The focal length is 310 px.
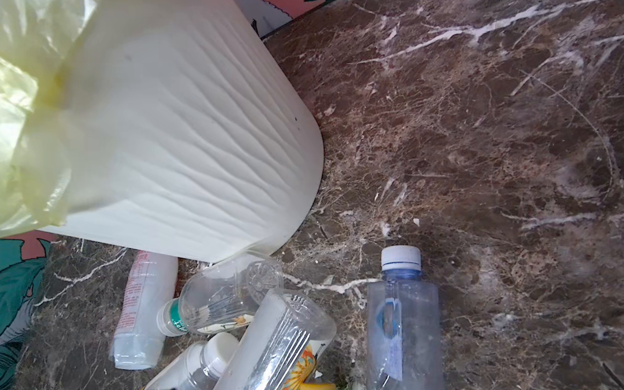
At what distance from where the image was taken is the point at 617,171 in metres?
0.221

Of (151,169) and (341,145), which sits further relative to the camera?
(341,145)

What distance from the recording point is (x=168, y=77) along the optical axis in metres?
0.196

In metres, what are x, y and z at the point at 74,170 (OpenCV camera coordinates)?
(-0.123, -0.011, 0.171)

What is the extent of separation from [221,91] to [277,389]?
0.702ft

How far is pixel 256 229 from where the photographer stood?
1.010 ft

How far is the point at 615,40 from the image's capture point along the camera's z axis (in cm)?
25.5

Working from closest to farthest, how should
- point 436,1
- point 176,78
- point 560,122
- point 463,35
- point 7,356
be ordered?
1. point 176,78
2. point 560,122
3. point 463,35
4. point 436,1
5. point 7,356

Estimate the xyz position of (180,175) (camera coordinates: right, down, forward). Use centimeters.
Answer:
(-9.1, -1.1, 22.5)

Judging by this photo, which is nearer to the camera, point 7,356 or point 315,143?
point 315,143

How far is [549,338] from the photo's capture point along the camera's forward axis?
204 mm

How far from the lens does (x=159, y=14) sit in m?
0.183

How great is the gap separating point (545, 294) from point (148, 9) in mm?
305

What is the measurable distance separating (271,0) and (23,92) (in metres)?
0.444

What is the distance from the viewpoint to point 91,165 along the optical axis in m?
0.183

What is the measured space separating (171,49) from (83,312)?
1.653ft

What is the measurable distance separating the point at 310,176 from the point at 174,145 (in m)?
0.155

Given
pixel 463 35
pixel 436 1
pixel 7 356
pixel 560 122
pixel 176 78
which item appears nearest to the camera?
pixel 176 78

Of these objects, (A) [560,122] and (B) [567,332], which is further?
(A) [560,122]

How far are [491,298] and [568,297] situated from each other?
0.165 feet

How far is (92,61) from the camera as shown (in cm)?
16.2

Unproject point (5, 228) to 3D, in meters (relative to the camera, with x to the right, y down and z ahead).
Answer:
(-0.163, 0.018, 0.175)

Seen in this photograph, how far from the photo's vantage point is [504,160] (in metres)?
0.266
